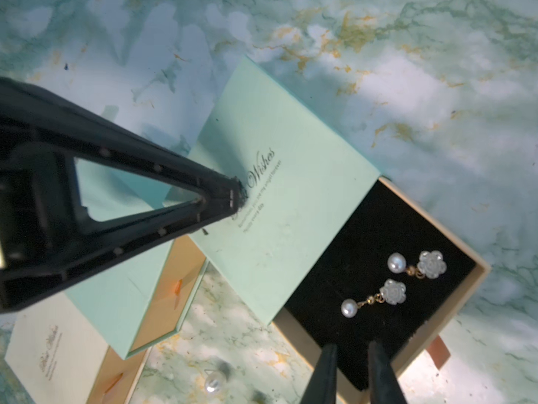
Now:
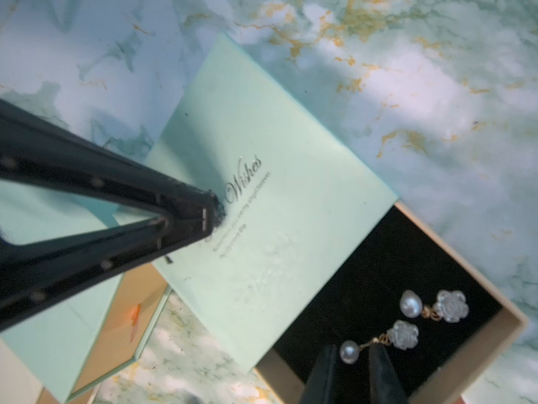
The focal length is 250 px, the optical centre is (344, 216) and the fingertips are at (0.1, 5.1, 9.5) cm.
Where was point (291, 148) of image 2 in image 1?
[297, 140]
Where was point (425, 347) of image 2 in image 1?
[412, 302]
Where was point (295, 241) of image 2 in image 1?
[302, 214]
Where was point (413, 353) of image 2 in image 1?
[402, 307]
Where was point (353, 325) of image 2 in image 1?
[352, 287]
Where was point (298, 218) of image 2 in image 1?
[303, 196]
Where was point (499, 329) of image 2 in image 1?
[470, 280]
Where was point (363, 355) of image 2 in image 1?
[361, 311]
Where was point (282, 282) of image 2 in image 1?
[292, 248]
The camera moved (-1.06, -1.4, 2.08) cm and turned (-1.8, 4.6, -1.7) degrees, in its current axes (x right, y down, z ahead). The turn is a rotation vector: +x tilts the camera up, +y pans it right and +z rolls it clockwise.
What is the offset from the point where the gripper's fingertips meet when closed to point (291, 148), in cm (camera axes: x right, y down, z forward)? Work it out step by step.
Match in image 1: (297, 140)
Lens distortion: small, but non-square pixels can throw off triangulation
Depth: about 9.2 cm
Right of the camera = (x - centre x) * depth / focal length = (291 - 344) * 9.2 / 250 = -2.0 cm
Down from the camera = (y - centre y) * depth / focal length = (148 - 216) * 9.2 / 250 = -2.5 cm
From the fingertips = (right, down, depth) - fingertips = (-2.0, -2.5, 9.2) - (0.1, 5.1, 9.5) = (-2.1, -7.6, -0.3) cm
Between the fingers? no
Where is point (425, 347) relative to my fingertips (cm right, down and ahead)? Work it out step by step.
Match in image 1: (412, 302)
Lens distortion: small
Corrected for the turn = (412, 302) rotated by (1.8, -4.6, 1.7) degrees = (388, 293)
Shift in y = 293 - 347 = -54 px
Pixels from centre = 293 - 216 = 77 px
Depth = (focal length * move down - pixels from centre * move ahead) / shift = (250 * (-1.4) - 77 * 2.08) / (-54) = (-350 - 160.16) / (-54) = -510.16 / (-54) = 9.4 cm
Right of the camera: about 3.0 cm
Down from the camera: about 4.6 cm
From the fingertips = (right, down, depth) - fingertips = (3.0, 4.6, 9.4) - (0.1, 5.1, 9.5) = (2.9, -0.5, -0.1) cm
Between the fingers? maybe
